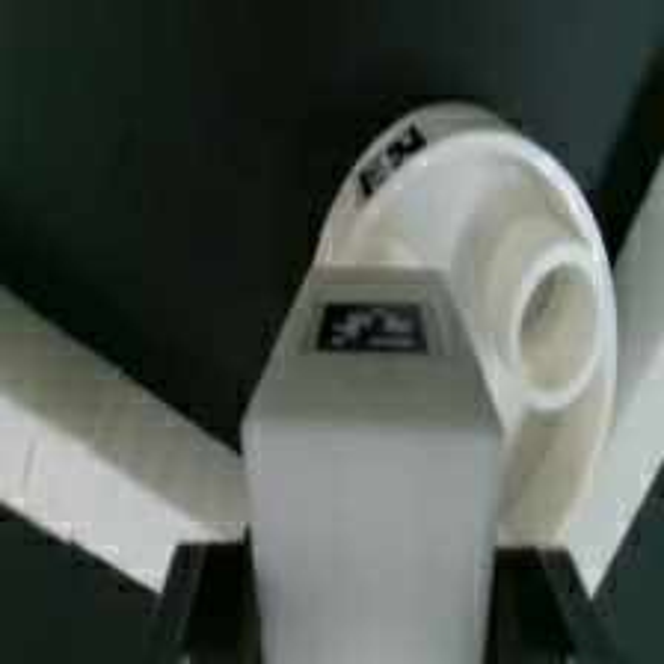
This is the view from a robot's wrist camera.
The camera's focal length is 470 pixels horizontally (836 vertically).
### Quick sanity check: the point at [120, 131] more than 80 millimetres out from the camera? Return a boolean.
true

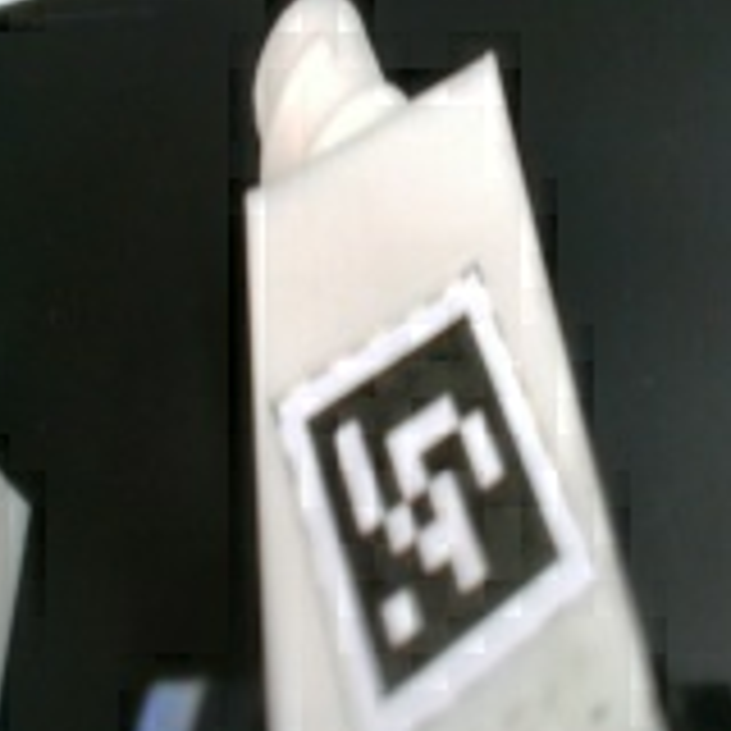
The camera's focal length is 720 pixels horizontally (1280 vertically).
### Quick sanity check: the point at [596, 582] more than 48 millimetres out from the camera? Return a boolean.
true

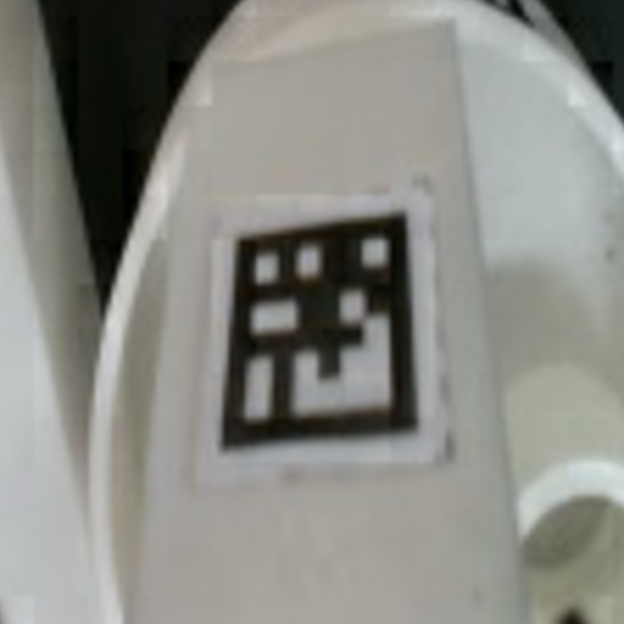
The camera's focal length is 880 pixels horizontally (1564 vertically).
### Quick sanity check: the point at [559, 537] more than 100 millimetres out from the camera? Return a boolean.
true

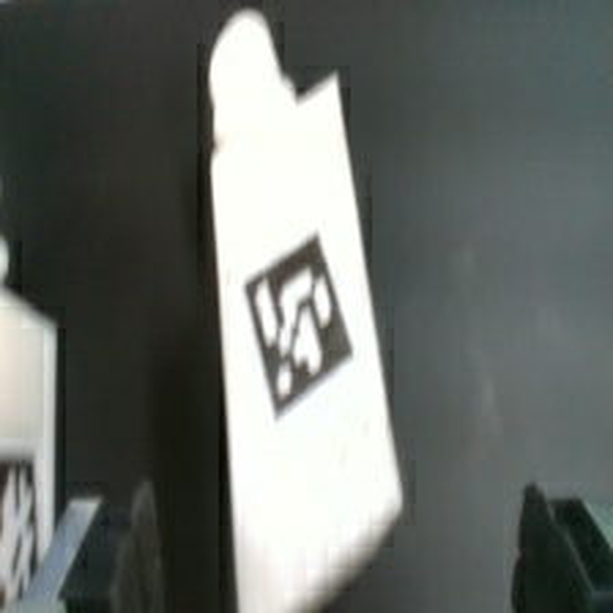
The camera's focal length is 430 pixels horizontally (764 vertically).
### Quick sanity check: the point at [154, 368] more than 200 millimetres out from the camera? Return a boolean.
false

